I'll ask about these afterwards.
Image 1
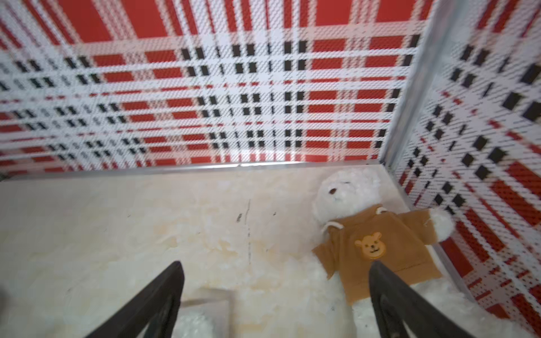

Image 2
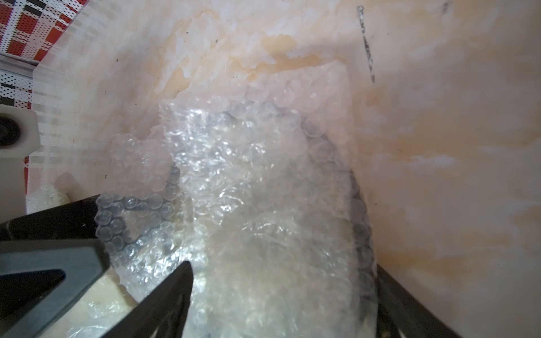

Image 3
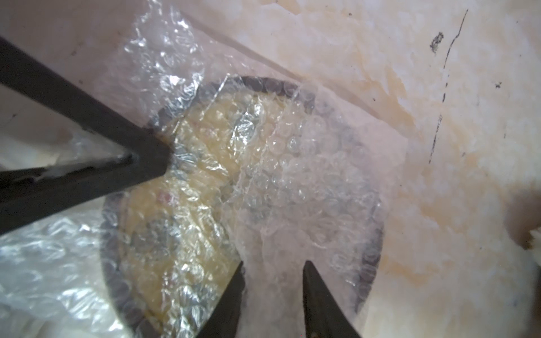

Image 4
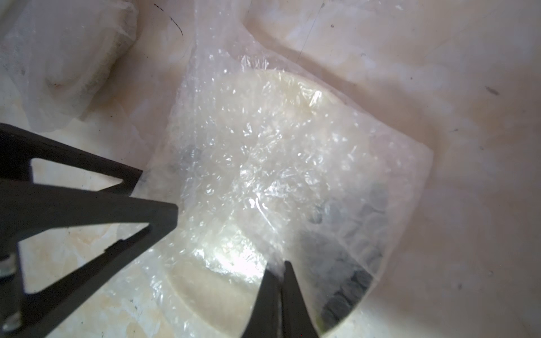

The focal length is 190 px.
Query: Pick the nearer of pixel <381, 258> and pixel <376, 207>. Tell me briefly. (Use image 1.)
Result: Pixel <381, 258> is the nearer one.
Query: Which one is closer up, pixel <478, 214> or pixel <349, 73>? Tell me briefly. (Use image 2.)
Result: Pixel <478, 214>.
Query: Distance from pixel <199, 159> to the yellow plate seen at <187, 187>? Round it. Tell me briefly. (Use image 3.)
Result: approx 2cm
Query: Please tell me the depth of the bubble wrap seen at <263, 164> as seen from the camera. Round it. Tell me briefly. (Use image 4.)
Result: Maybe 12cm.
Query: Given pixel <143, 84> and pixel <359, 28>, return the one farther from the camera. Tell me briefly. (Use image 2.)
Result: The more distant is pixel <143, 84>.
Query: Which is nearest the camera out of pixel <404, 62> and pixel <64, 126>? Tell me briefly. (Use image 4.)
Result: Pixel <404, 62>.
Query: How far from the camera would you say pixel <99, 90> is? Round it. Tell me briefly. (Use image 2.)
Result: Looks like 28cm.
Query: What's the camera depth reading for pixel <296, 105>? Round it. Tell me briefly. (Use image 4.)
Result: Pixel <296, 105> sits about 12cm away.
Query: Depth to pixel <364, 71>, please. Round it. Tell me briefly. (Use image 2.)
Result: The depth is 11cm.
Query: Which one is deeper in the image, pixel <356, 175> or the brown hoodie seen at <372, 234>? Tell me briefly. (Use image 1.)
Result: The more distant is pixel <356, 175>.
